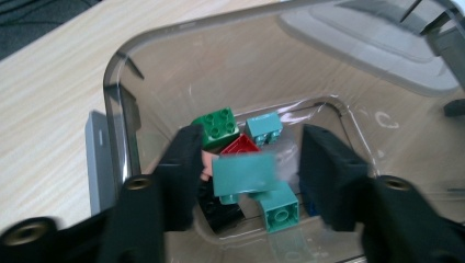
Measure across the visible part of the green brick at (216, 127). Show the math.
Physical size ≈ 3.6 cm
Edges: (210, 113), (224, 145)
Size in the image = √((224 - 210)² + (145 - 113)²) = 35 px
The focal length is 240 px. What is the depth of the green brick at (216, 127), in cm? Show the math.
Depth = focal length × physical size / size in the image = 240 × 3.6 / 35 = 24.7 cm
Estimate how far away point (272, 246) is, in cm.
22.8
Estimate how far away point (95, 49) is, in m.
0.304
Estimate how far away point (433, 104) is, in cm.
28.1
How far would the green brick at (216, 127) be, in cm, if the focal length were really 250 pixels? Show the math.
Depth = focal length × physical size / size in the image = 250 × 3.6 / 35 = 25.7 cm
